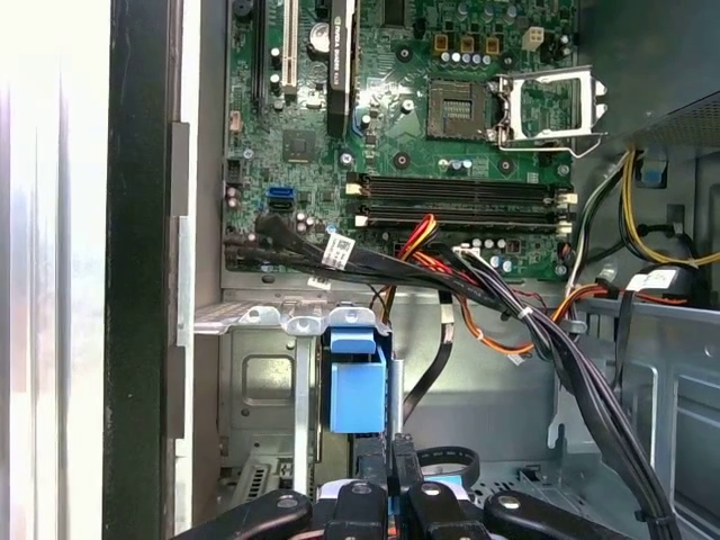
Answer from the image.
Operator: How far from the camera would you say pixel x=219, y=305 is?
Robot: 0.262 m
Operator: Looking at this photo, what's the depth of pixel x=608, y=268?
Robot: 0.335 m
Operator: From where this photo was taken, how far away is pixel x=182, y=86?
Robot: 0.151 m
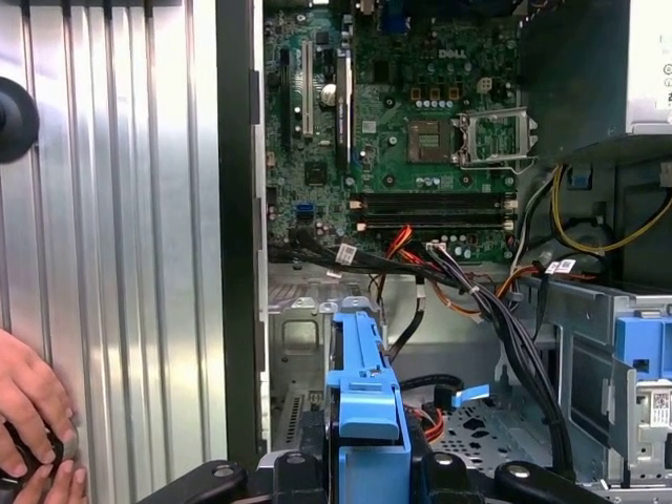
Operator: How far from the camera would you say pixel x=381, y=97 is?
Robot: 0.399 m
Operator: Looking at this photo, what's the depth of pixel x=387, y=72?
Robot: 0.397 m
Operator: From where this photo was taken, how far away is pixel x=530, y=237?
Robot: 0.420 m
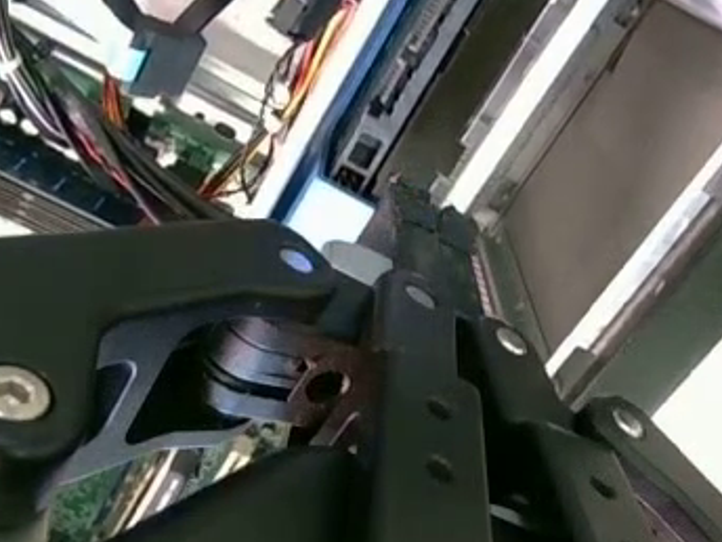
Operator: How far from the camera would you say pixel x=278, y=265 is?
Robot: 0.111 m
Operator: Looking at this photo, what's the depth of pixel x=504, y=36?
Robot: 0.180 m
Operator: From where this photo was taken, how far away is pixel x=26, y=532?
Robot: 0.071 m
